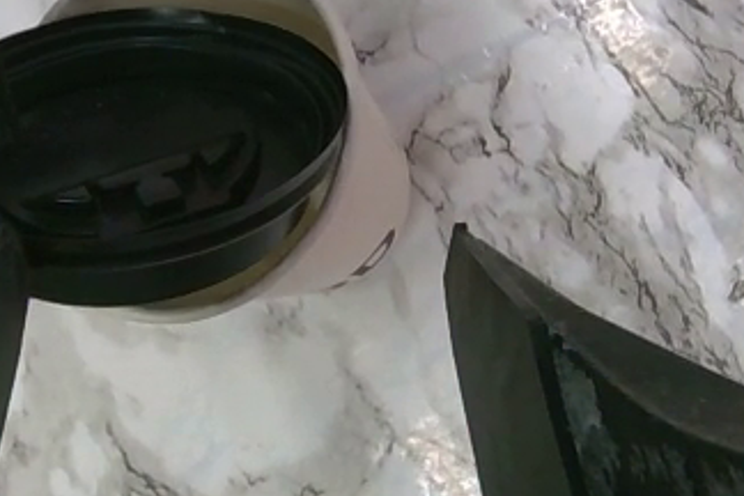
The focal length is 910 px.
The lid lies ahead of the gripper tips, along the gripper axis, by 4.7 centimetres.
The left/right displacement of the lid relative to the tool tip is 1.3 centimetres to the left.
